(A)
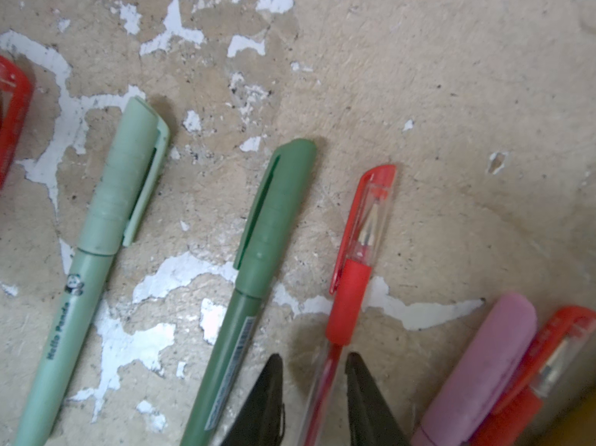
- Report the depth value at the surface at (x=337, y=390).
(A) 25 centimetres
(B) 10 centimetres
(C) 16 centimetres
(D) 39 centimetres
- B
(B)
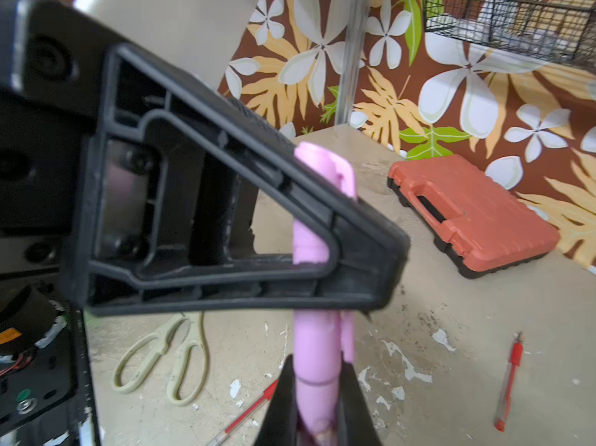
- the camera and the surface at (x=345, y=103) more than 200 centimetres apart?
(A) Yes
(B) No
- B
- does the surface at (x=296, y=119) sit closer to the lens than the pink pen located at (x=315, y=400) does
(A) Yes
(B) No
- B
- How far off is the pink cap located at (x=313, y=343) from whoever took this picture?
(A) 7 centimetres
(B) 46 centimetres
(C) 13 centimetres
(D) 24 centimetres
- A
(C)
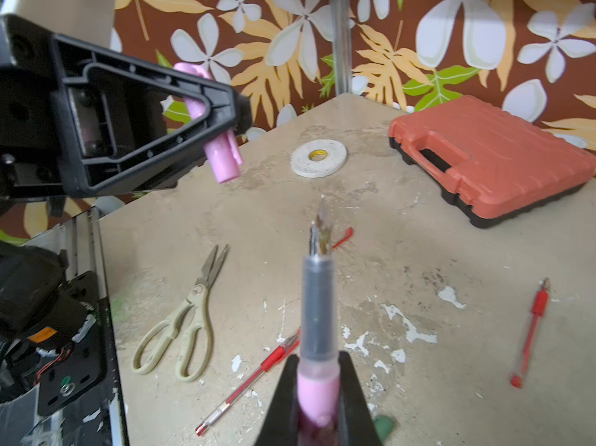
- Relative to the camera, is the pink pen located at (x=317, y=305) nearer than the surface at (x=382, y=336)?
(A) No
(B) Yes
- B
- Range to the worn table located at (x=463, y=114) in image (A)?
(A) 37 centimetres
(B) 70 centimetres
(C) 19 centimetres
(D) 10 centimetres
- D
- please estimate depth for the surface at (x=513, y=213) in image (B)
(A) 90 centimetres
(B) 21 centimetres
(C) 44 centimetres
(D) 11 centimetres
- C
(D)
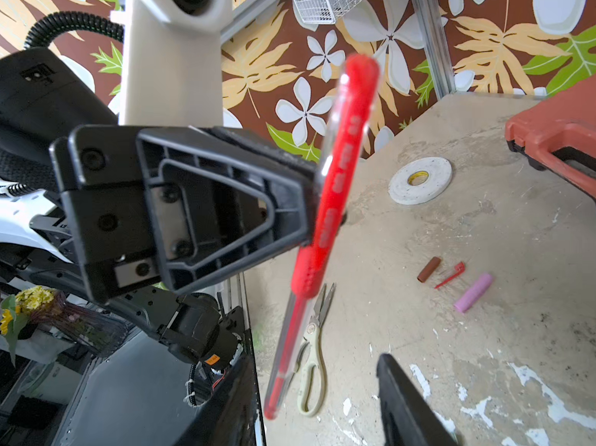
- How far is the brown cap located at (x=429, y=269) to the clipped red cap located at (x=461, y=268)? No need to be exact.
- 4 centimetres
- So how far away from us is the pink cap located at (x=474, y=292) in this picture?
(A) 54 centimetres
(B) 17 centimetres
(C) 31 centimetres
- C
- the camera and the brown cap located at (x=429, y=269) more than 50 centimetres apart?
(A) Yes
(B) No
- B
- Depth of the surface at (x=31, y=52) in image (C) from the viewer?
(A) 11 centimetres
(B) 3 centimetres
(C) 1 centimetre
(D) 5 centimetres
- A
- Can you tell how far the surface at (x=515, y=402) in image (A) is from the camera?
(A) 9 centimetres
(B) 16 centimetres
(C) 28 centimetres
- A
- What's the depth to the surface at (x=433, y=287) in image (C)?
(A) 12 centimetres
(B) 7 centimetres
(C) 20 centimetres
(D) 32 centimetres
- D
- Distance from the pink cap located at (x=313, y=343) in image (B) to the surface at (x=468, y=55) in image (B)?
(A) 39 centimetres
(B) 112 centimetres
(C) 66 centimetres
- C
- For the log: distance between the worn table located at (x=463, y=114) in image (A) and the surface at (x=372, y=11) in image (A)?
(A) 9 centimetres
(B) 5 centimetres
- B
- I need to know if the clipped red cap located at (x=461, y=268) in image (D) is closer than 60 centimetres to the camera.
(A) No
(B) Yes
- B
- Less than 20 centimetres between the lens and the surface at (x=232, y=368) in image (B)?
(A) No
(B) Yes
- A
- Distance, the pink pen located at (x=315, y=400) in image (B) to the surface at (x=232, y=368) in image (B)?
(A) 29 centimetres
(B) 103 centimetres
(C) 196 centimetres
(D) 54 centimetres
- A
